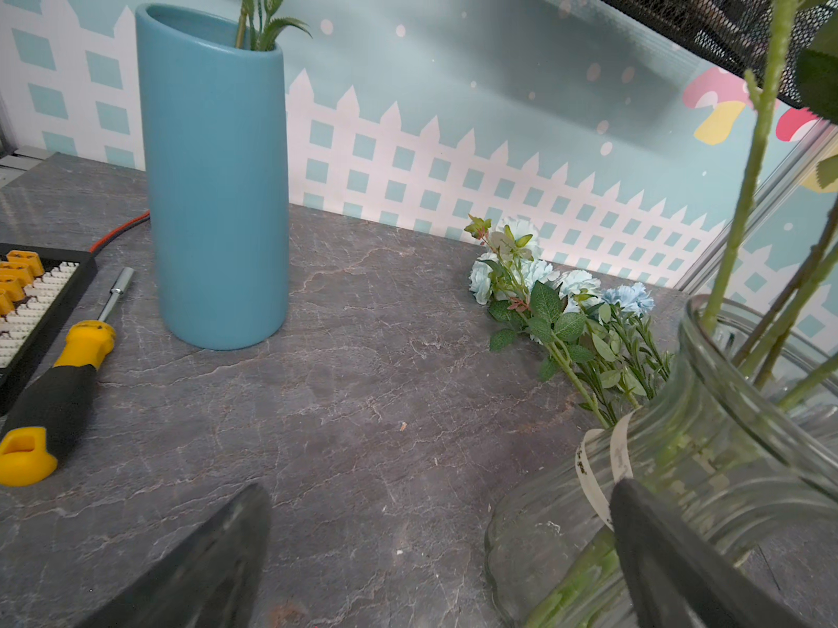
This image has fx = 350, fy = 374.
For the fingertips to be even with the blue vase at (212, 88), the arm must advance 15.4 cm.
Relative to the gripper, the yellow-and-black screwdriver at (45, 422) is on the left.
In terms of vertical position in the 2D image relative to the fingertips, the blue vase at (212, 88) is further up.
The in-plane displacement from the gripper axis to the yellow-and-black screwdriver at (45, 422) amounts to 22.3 cm left and 5.7 cm down.
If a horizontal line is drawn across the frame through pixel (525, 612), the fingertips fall above it.
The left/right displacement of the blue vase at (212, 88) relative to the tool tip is 12.1 cm left.
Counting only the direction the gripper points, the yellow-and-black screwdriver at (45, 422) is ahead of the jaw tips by 8.7 cm.
